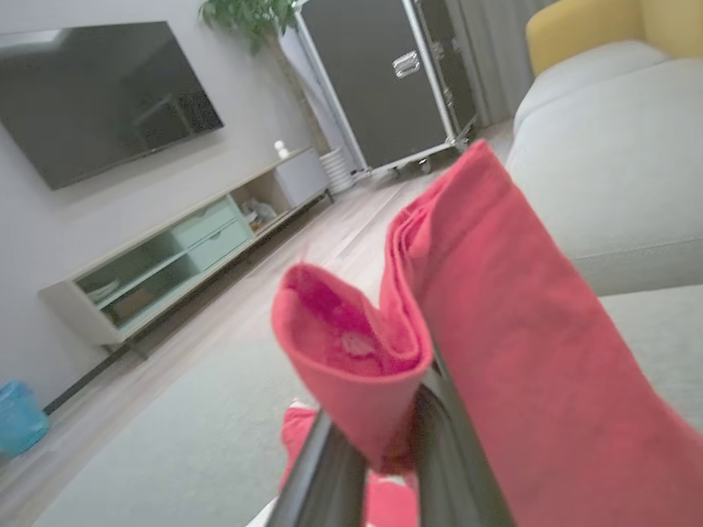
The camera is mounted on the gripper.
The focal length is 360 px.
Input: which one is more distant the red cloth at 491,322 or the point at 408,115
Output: The point at 408,115.
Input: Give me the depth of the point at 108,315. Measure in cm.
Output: 188.7 centimeters.
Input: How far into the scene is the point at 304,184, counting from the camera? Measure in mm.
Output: 2870 millimeters.
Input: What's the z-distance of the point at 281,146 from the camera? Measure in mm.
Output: 3045 millimeters.
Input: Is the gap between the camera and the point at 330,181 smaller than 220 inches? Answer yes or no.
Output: Yes.
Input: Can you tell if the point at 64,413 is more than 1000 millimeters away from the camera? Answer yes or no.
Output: Yes.
